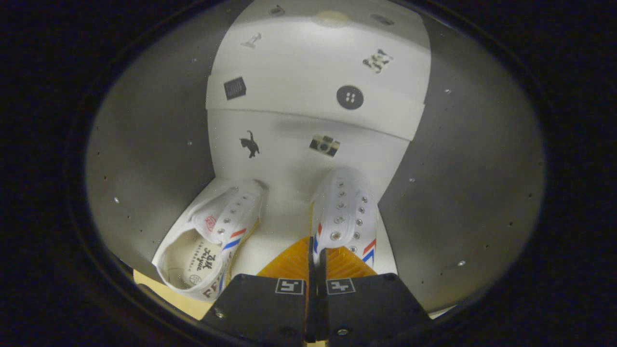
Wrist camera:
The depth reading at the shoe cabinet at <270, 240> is 19.1 centimeters.
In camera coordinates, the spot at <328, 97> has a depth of 18.4 centimeters.
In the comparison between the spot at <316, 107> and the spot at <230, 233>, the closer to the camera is the spot at <230, 233>.
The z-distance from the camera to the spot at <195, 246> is 14.2 centimeters.
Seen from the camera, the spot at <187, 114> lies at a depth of 15.6 centimeters.
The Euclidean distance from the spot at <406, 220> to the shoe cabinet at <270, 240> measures 19.0 centimeters.
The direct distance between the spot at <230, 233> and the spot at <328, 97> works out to 22.3 centimeters.
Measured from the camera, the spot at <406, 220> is 18.9 centimeters away.
